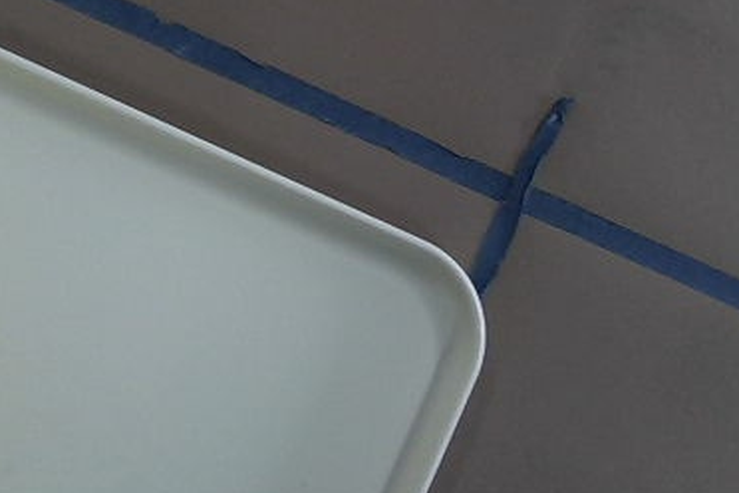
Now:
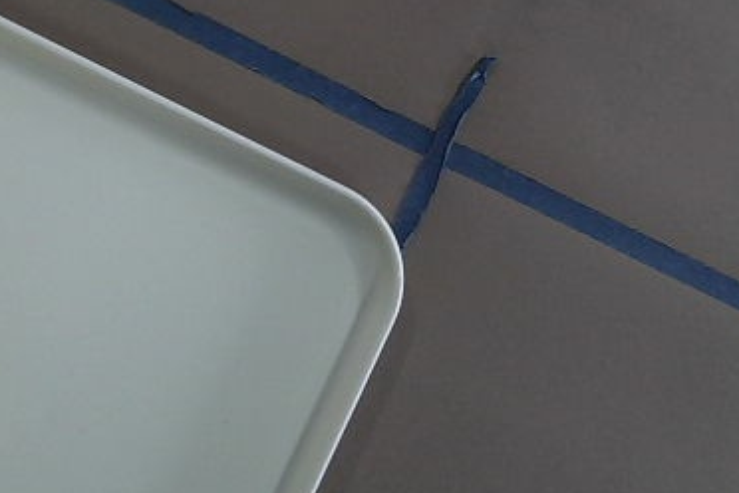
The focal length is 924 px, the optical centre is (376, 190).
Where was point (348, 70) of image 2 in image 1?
[421, 117]
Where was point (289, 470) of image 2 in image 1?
out of view
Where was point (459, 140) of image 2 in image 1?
[538, 185]
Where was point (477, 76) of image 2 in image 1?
[555, 119]
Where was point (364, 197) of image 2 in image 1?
[440, 247]
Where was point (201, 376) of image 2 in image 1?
[280, 438]
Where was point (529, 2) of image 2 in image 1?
[606, 40]
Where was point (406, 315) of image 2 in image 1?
[487, 366]
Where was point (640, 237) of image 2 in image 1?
[727, 280]
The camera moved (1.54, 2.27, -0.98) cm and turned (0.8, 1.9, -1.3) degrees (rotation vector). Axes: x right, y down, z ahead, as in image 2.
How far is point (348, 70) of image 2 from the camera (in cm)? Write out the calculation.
In image 1: (421, 117)
Lens distortion: small
Without the rotation = (421, 117) rotated by (-0.8, -1.9, 1.3) degrees = (392, 131)
Disparity in y = 131 - 70 = 61 px
Pixels from centre = 131 - 190 = -59 px
Depth = (focal length × move down - pixels from centre × move ahead) / disparity = (924 × 2.27 - (-59) × (-0.98)) / 61 = (2097.48 - 57.82) / 61 = 2039.66 / 61 = 33.4 cm
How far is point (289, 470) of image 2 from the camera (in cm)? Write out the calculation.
In image 1: out of view, so can't triangulate
Estimated depth ≈ 31.8 cm
